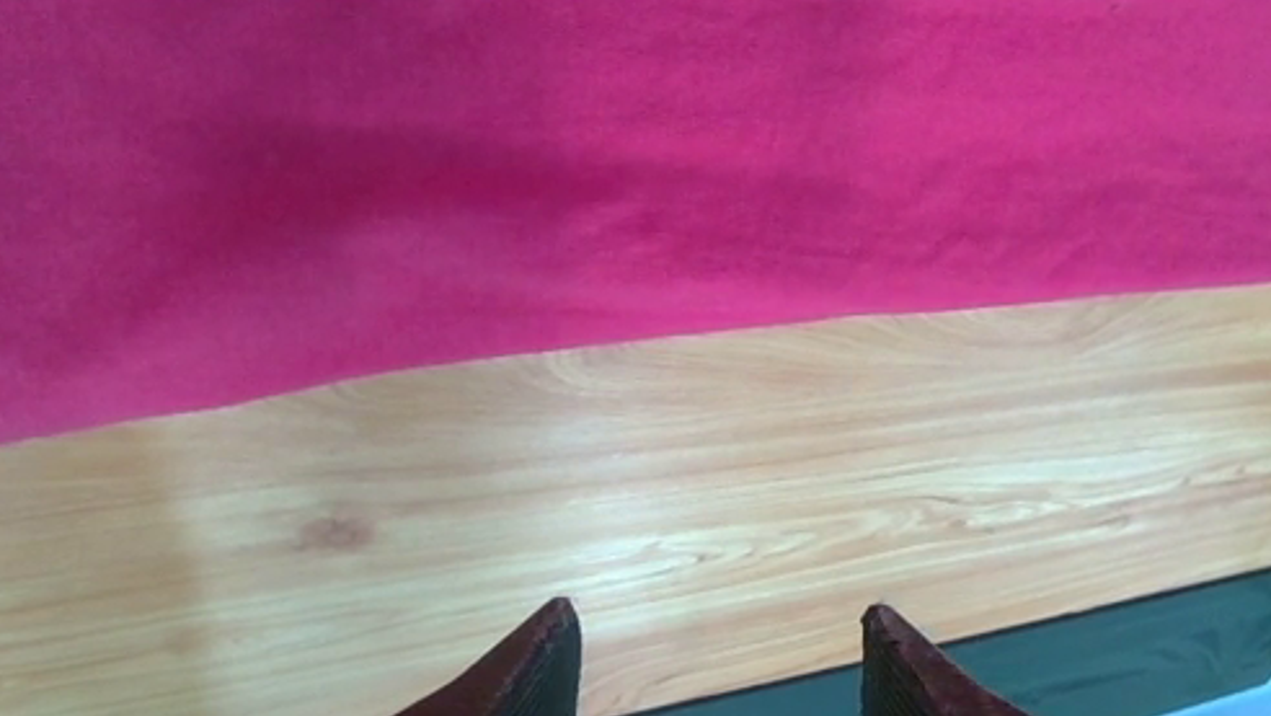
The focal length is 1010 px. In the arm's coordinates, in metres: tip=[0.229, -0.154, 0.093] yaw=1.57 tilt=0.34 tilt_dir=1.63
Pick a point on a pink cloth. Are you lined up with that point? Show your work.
Pink cloth: pixel (246, 127)
Spot straight below the gripper: (592, 318)
Error right in the image ≈ -0.049 m
Error up in the image ≈ 0.047 m
Image right, in the arm's axes = (cos(yaw), sin(yaw)) = (cos(1.57), sin(1.57)) = (0.001, 1.000)
Image up, in the arm's axes = (-sin(yaw), cos(yaw)) = (-1.000, 0.001)
Move = error right * image right + error up * image up = -0.049 * (0.001, 1.000) + 0.047 * (-1.000, 0.001) = (-0.047, -0.049) m
Target = tip + move = (0.229, -0.154) + (-0.047, -0.049) = (0.182, -0.203) m
Distance to move = sqrt((-0.047)^2 + (-0.049)^2) = 0.068 m
Lined up (within 0.02 m)? 0.068 >= 0.02, so no
